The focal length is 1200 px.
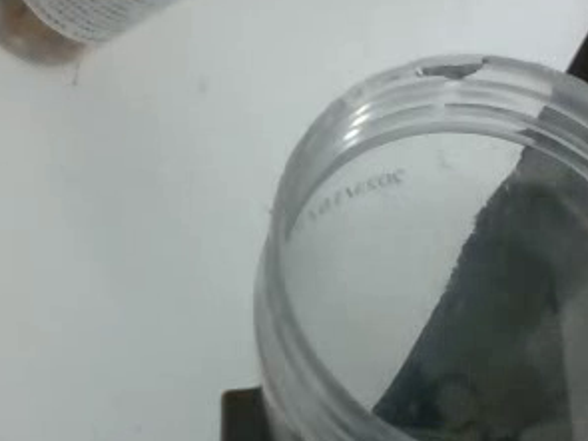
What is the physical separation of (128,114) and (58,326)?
0.332ft

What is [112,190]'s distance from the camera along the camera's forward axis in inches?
19.17

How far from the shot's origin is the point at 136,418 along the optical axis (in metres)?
0.466

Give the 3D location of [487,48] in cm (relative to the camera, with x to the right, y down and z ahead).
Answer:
(11.3, -10.0, 71.9)

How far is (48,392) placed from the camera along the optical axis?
44.1 centimetres

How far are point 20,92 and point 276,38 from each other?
0.515 feet

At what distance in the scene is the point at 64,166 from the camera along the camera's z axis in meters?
0.473

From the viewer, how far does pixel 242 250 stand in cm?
53.1

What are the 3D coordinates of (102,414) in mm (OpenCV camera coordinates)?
(-73, 74, 455)

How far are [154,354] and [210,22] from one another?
0.163 meters

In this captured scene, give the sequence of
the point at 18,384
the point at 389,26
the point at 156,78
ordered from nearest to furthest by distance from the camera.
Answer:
the point at 18,384 → the point at 156,78 → the point at 389,26

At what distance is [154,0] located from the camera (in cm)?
43.2

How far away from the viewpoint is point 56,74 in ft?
1.584

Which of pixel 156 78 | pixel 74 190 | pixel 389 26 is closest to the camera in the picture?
pixel 74 190

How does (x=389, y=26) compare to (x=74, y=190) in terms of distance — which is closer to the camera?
(x=74, y=190)

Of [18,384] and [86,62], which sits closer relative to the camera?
[18,384]

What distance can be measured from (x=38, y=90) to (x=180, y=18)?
0.301ft

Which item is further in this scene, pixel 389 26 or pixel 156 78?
pixel 389 26

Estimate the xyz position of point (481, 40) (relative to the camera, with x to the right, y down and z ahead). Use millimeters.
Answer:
(109, -104, 716)

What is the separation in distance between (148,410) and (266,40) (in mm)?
198

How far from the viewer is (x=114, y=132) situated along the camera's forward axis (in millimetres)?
496

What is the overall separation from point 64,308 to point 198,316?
67mm

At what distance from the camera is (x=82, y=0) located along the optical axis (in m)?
0.433
